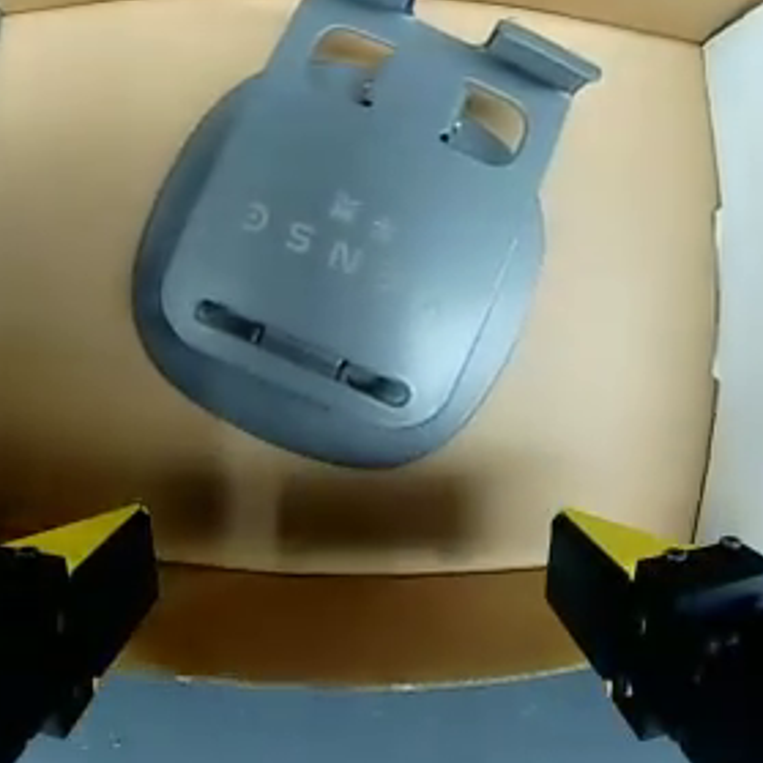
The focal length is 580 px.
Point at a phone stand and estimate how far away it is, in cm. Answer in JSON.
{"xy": [337, 258], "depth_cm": 10.0}
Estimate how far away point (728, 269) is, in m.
0.12
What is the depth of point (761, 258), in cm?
10.6
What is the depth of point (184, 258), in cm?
10.0
